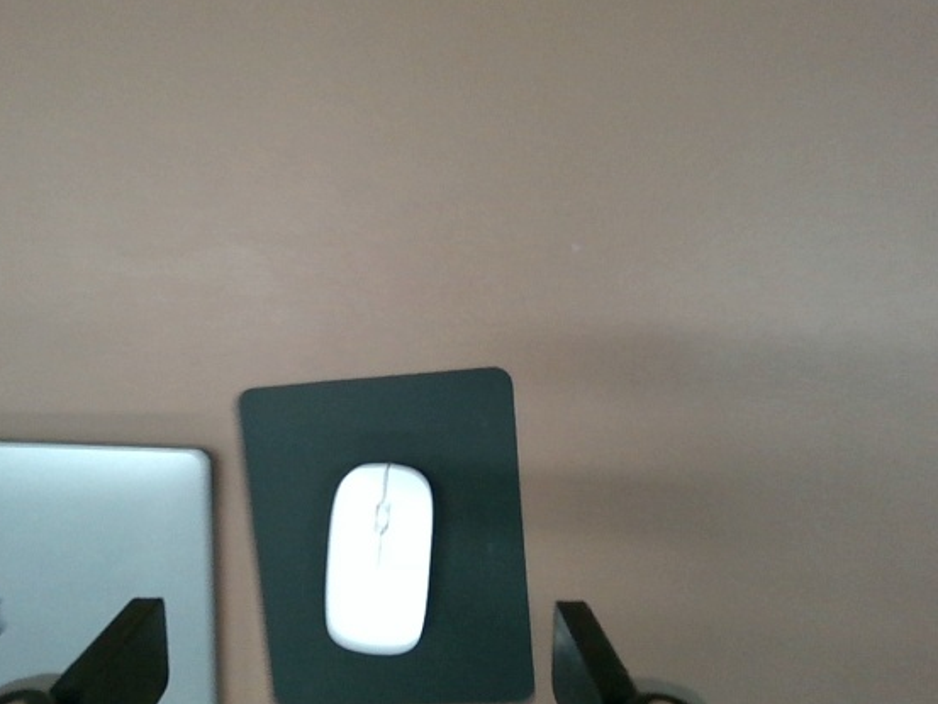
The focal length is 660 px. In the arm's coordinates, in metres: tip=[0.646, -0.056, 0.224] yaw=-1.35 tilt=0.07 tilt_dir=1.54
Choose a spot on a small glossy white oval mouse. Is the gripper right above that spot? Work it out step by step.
Small glossy white oval mouse: at (382, 508)
Where the gripper would land: (406, 472)
Offset right in the image ≈ -0.015 m
Offset up in the image ≈ -0.019 m
Image right, in the arm's axes = (cos(yaw), sin(yaw)) = (cos(-1.35), sin(-1.35)) = (0.219, -0.976)
Image up, in the arm's axes = (-sin(yaw), cos(yaw)) = (0.976, 0.219)
Move = offset right * image right + offset up * image up = -0.015 * (0.219, -0.976) + (-0.019) * (0.976, 0.219) = (-0.022, 0.010) m
Goal = tip + move = (0.646, -0.056) + (-0.022, 0.010) = (0.624, -0.046) m
Distance to move = sqrt((-0.022)^2 + 0.010^2) = 0.024 m
Lined up (within 0.02 m)? 0.024 >= 0.02, so no
